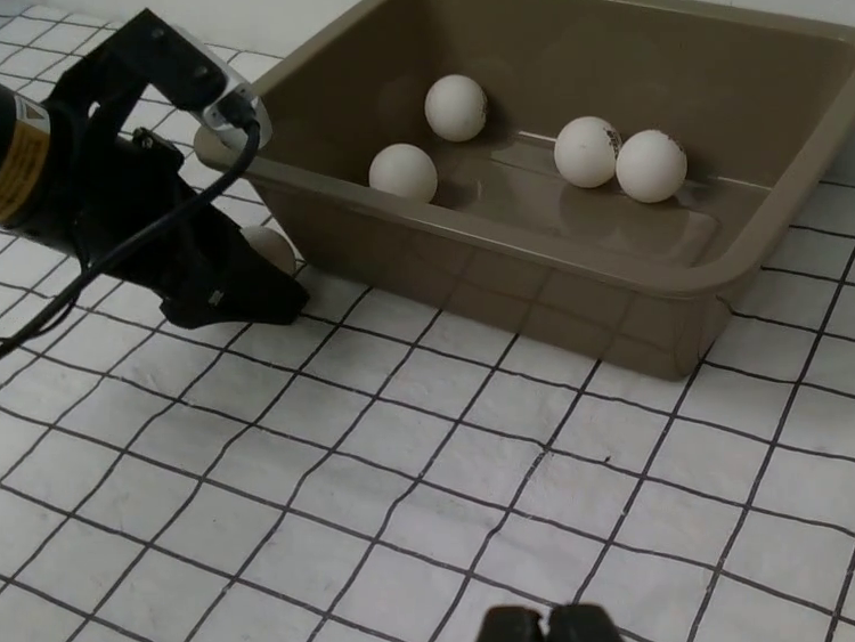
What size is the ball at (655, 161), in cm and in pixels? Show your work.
Physical size ≈ 3.9 cm
Edges: (629, 194), (673, 140)
Size in pixels = √((673 − 629)² + (194 − 140)²) = 70 px
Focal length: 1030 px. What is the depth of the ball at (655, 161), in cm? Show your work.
Distance from the camera = focal length × physical size ÷ size in pixels = 1030 × 3.9 ÷ 70 = 57.4 cm
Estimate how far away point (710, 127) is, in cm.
60.7
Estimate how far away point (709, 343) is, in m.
0.525
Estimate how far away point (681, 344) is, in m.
0.488
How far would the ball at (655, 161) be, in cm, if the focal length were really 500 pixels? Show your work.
Distance from the camera = focal length × physical size ÷ size in pixels = 500 × 3.9 ÷ 70 = 27.9 cm
